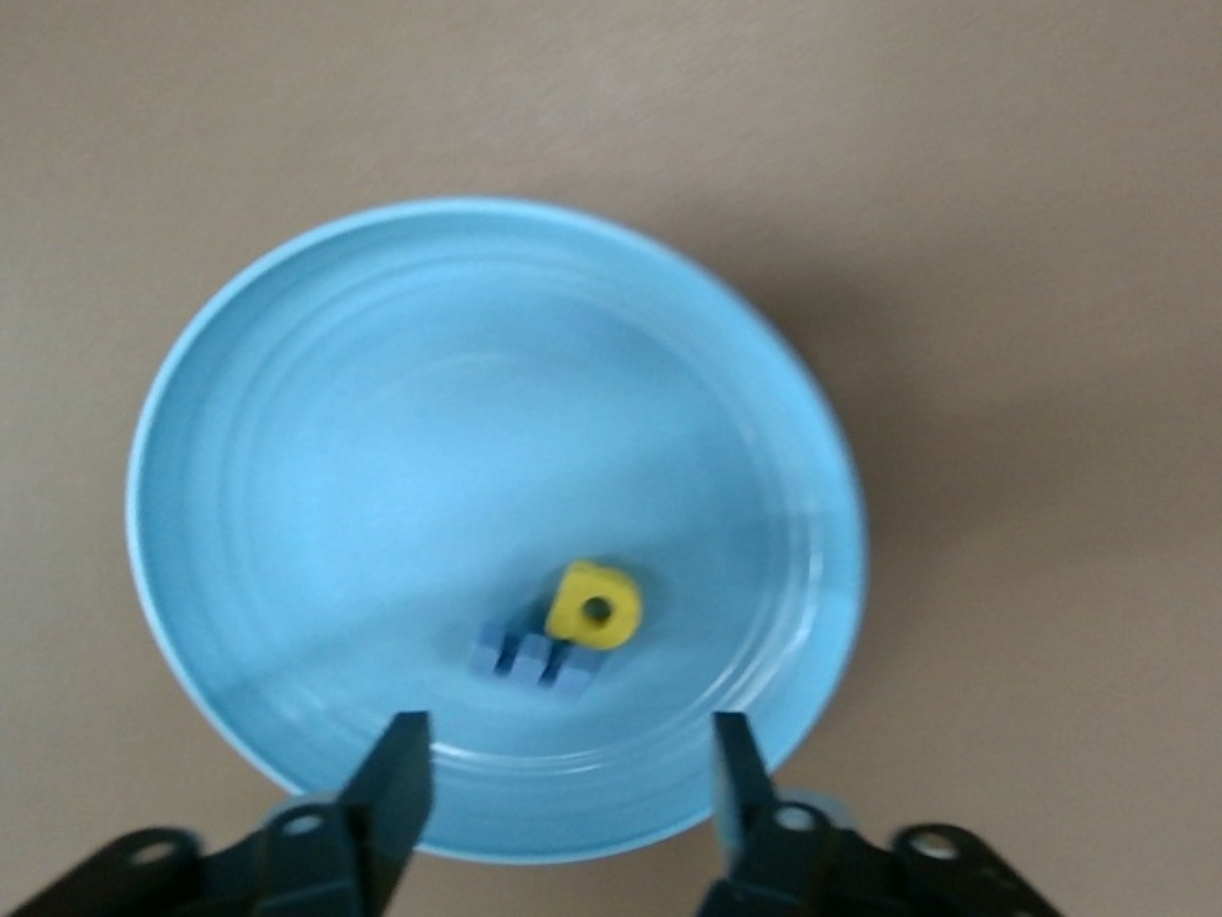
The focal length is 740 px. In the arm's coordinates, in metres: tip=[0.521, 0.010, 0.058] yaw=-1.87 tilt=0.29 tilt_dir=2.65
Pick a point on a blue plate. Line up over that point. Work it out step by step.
Blue plate: at (440, 402)
Spot straight below the gripper: (592, 610)
Gap right in the image ~ -0.040 m
Gap up in the image ~ 0.061 m
Image right, in the arm's axes = (cos(yaw), sin(yaw)) = (cos(-1.87), sin(-1.87)) = (-0.295, -0.956)
Image up, in the arm's axes = (-sin(yaw), cos(yaw)) = (0.956, -0.295)
Move = gap right * image right + gap up * image up = -0.040 * (-0.295, -0.956) + 0.061 * (0.956, -0.295) = (0.070, 0.020) m
Target = tip + move = (0.521, 0.010) + (0.070, 0.020) = (0.591, 0.030) m
Length of the move = sqrt(0.070**2 + 0.020**2) = 0.073 m
Lined up to begin with (within 0.02 m)? 0.073 >= 0.02, so no
